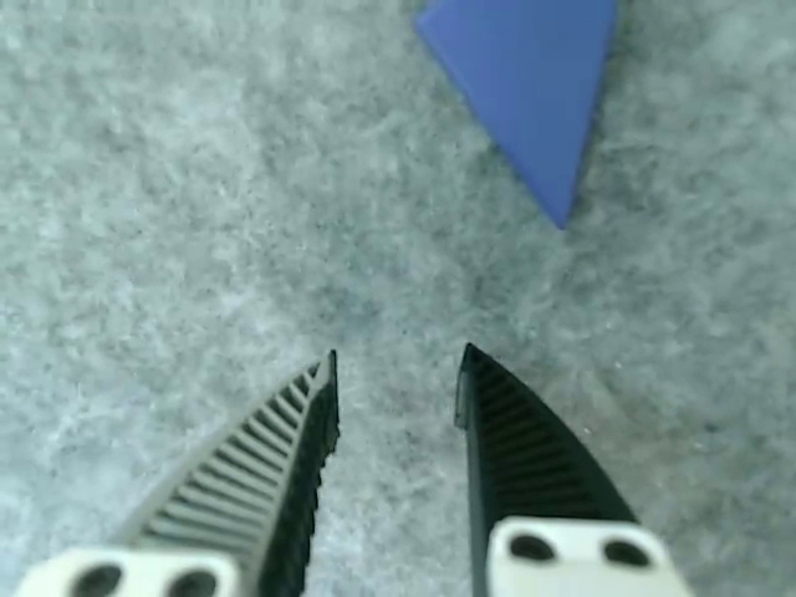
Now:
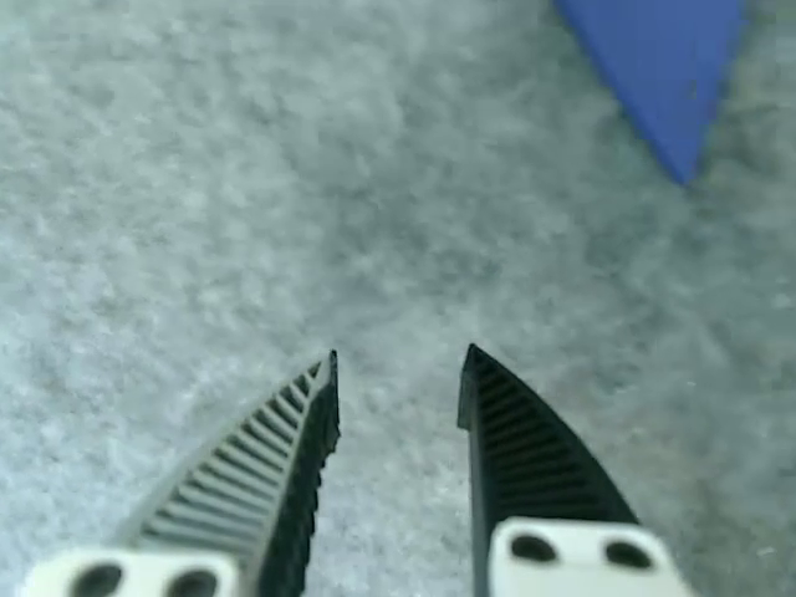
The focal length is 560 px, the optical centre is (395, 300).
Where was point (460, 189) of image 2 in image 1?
[334, 228]
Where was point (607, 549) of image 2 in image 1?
on the gripper
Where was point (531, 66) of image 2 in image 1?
[399, 103]
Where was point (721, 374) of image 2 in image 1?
[614, 421]
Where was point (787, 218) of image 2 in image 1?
[672, 260]
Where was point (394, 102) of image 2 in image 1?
[259, 138]
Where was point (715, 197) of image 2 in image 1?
[596, 239]
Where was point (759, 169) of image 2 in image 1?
[639, 211]
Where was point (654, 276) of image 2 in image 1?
[539, 319]
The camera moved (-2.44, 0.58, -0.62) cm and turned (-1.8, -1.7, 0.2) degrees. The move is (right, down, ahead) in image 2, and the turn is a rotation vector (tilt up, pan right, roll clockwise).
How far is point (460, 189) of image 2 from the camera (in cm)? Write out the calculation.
Match in image 1: (334, 228)
Lens distortion: small
Corrected for the turn = (334, 228) rotated by (1.8, 1.7, -0.2) degrees = (350, 210)
Disparity in x = 350 - 460 = -110 px
Pixels from centre = 350 - 395 = -45 px
Depth = (focal length * move right - pixels from centre * move ahead) / disparity = (560 * (-2.44) - (-45) * (-0.62)) / (-110) = (-1366.4 - 27.9) / (-110) = -1394.3 / (-110) = 12.7 cm
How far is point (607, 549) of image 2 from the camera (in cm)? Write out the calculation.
Match in image 1: it moves with the camera, so can't triangulate
Depth ≈ 7.5 cm
